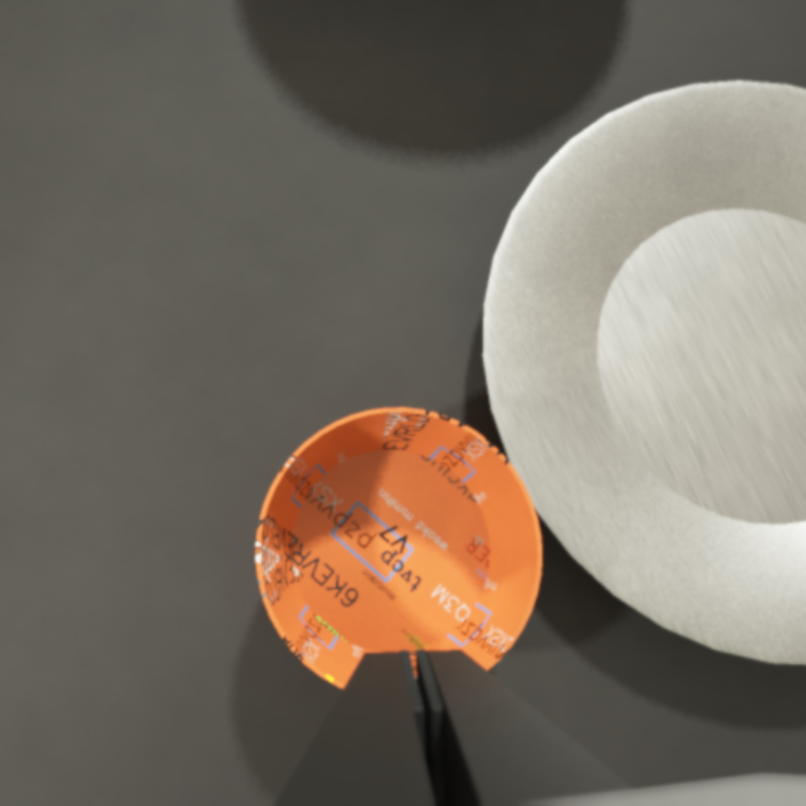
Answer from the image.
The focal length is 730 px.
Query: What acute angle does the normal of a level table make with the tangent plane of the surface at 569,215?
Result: roughly 74 degrees
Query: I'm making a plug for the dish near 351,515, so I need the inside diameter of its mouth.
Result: roughly 8.0 centimeters
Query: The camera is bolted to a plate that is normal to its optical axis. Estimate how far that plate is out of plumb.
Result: roughly 77 degrees
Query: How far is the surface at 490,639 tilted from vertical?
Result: roughly 15 degrees
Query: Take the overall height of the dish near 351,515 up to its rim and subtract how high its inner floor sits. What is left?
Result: roughly 2.6 centimeters
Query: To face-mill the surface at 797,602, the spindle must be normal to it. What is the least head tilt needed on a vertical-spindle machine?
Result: roughly 16 degrees
